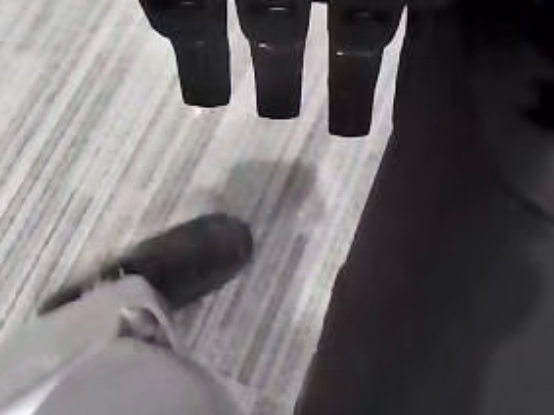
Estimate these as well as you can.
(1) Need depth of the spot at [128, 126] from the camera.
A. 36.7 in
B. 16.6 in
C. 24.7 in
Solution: C
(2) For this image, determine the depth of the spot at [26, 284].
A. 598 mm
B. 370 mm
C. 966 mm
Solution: A
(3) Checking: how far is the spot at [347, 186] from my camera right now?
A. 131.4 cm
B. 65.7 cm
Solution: B
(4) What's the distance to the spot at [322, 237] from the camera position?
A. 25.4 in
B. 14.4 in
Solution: A
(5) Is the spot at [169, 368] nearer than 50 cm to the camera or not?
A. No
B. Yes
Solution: B
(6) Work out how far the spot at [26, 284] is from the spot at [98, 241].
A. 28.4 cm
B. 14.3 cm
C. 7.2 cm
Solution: C
